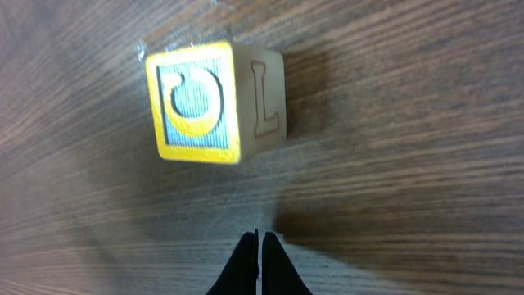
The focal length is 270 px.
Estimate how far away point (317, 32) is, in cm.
7.9
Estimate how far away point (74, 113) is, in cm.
14.9
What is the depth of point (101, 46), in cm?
12.6
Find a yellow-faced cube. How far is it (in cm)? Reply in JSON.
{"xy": [217, 89], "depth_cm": 6.3}
